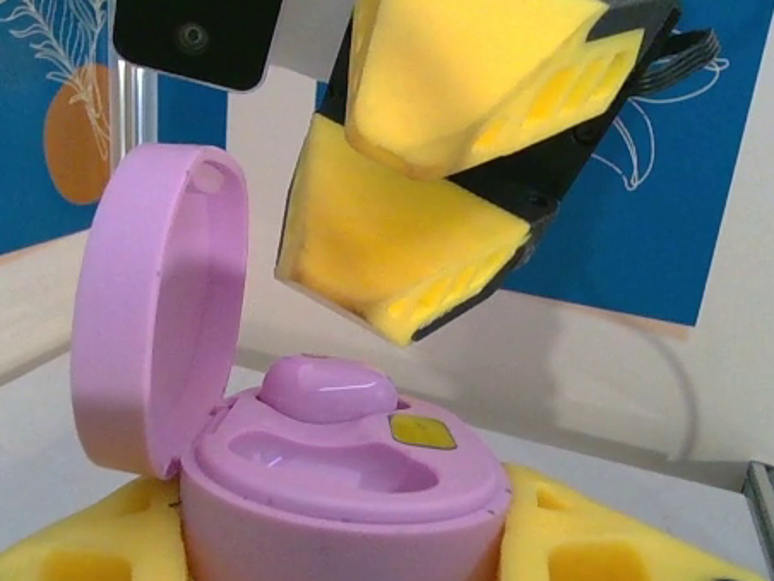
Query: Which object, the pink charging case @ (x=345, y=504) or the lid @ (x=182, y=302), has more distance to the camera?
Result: lid
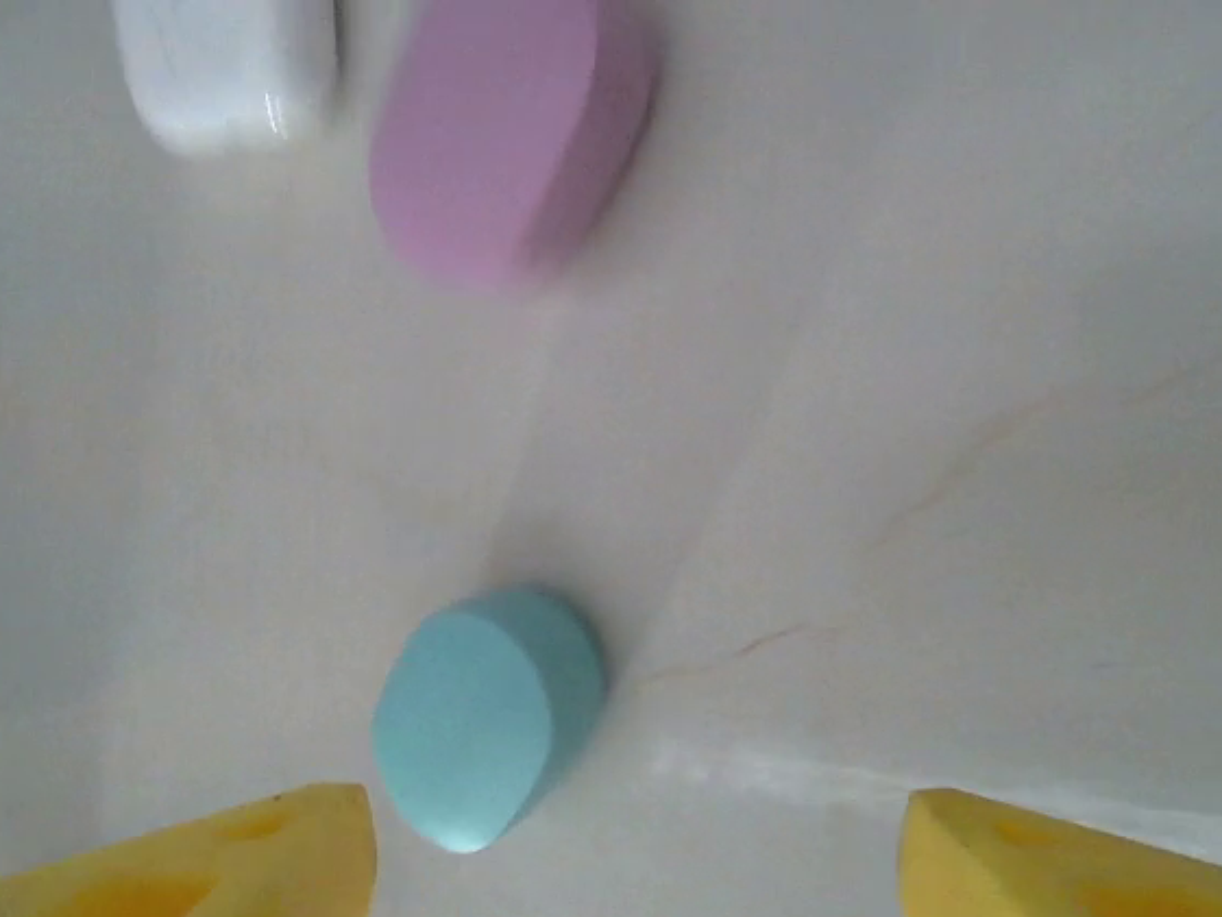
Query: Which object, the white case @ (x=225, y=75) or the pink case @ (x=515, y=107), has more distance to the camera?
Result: white case
